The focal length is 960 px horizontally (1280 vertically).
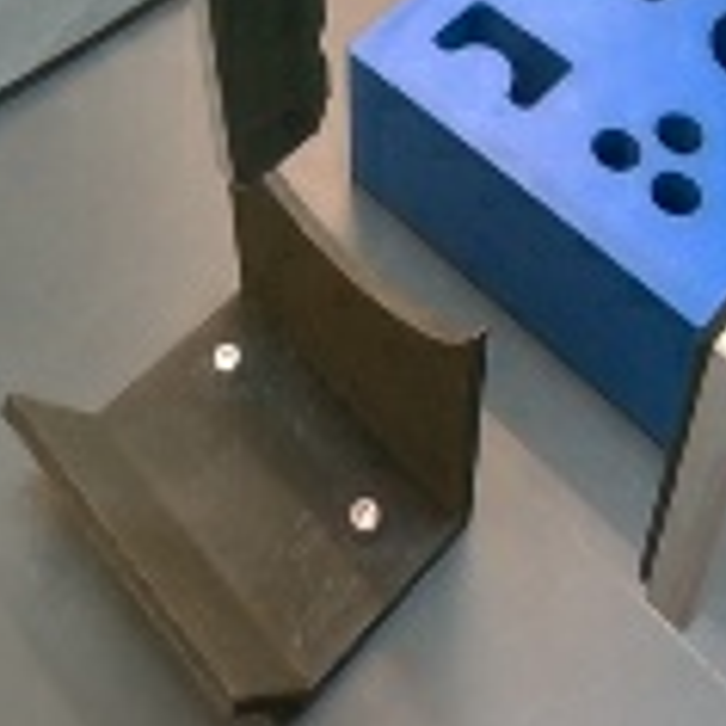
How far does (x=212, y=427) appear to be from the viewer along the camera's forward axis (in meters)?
0.35

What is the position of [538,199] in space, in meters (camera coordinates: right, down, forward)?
(0.064, -0.044, 0.351)

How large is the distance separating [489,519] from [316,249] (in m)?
0.09

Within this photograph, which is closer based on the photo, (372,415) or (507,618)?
(507,618)

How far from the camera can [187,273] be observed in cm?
40.5

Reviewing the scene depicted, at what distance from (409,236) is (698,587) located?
0.30m

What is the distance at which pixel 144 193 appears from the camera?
430mm

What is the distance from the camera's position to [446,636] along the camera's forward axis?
1.039 feet

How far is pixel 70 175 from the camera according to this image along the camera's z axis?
437mm

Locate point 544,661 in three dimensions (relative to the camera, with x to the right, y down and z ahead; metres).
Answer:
(0.060, 0.075, 0.311)

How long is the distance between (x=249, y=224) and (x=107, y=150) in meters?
0.12

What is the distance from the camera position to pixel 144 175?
43.7cm

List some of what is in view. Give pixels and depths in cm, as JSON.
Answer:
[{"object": "dark fixture", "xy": [261, 489], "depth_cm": 34.1}, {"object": "blue board", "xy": [599, 150], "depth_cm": 37.5}]

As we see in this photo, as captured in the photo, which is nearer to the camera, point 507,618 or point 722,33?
point 507,618

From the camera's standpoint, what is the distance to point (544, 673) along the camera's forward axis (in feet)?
1.01

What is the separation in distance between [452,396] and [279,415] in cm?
8.0

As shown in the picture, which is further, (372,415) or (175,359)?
(175,359)

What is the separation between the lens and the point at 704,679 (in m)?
0.31
